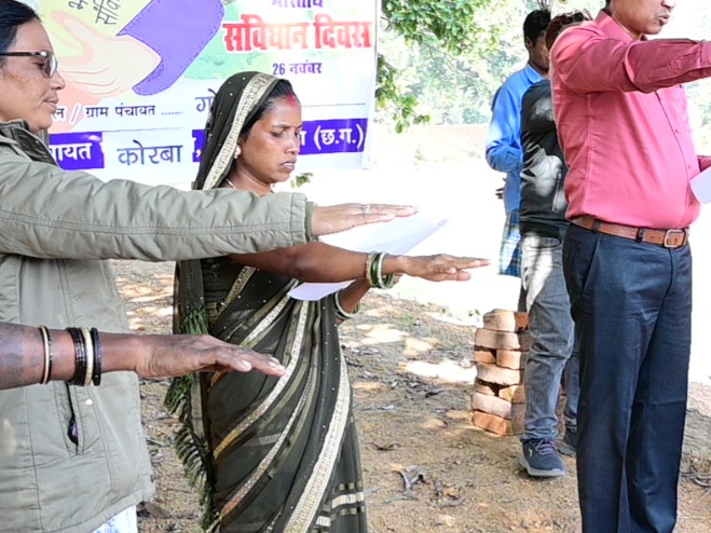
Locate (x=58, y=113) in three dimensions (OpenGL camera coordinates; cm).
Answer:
(-95, 49, -366)

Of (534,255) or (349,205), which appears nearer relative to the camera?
(349,205)

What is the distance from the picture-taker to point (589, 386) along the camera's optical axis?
3.35m

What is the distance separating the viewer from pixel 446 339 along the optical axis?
750 centimetres

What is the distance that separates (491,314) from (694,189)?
2.10m

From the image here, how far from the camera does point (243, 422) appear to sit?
2577mm

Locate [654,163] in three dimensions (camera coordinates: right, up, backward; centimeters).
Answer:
(87, 30, -323)

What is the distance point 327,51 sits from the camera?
4.05m

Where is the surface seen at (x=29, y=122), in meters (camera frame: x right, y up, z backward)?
(-0.62, 0.27, -2.17)

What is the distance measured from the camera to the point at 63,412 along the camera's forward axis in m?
2.09

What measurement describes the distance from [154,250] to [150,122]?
214 cm

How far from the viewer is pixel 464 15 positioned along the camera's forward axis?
10.5m

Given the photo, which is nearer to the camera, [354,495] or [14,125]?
[14,125]

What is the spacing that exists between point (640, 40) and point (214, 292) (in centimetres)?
140

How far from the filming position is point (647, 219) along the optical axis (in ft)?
10.6

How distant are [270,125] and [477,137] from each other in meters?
29.7

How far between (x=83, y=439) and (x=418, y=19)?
8.60 m

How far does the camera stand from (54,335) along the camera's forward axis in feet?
4.81

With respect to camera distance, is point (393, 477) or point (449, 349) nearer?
point (393, 477)

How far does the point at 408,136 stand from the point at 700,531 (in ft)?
85.9

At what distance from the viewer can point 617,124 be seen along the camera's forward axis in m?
3.23

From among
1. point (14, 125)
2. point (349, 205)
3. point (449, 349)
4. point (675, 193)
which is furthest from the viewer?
point (449, 349)

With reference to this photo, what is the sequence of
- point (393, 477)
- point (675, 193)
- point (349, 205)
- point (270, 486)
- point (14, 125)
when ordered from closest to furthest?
point (349, 205) → point (14, 125) → point (270, 486) → point (675, 193) → point (393, 477)
